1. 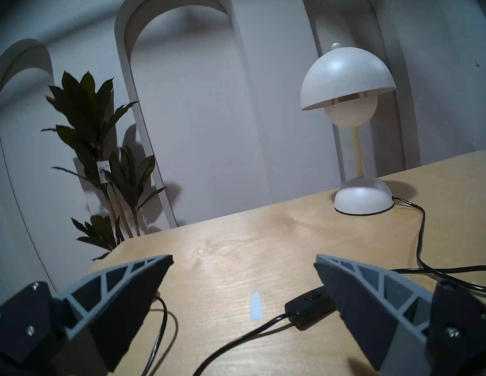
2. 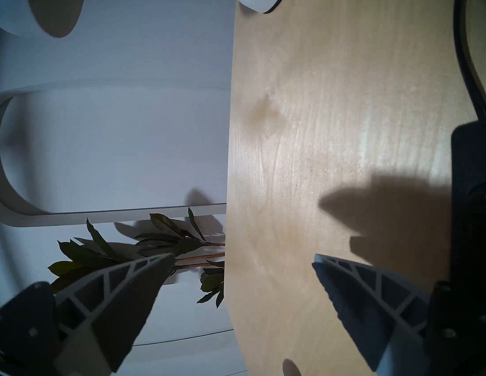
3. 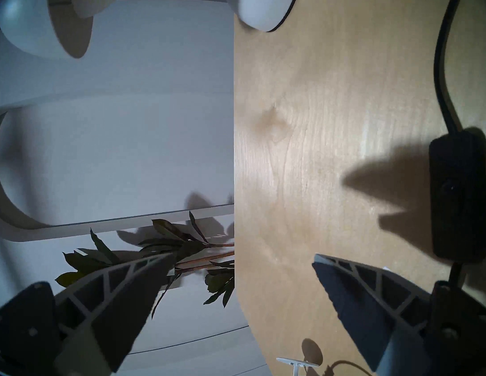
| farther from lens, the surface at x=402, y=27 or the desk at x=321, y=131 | desk at x=321, y=131 |
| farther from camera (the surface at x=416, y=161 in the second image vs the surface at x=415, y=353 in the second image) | surface at x=416, y=161 in the second image |
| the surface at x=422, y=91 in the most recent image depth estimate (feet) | 0.3 |
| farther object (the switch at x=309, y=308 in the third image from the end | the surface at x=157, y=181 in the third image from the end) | surface at x=157, y=181 in the third image from the end |
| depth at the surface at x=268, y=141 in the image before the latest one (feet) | 0.8 |
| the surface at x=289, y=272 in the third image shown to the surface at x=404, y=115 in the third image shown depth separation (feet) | 0.5 |
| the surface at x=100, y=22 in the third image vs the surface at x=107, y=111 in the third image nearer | surface at x=100, y=22 in the third image |
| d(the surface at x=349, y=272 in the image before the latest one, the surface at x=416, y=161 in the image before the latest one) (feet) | 0.2 |
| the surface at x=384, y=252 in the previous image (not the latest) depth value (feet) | 0.3 |
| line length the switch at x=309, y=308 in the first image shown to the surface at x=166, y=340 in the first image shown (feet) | 0.5 |
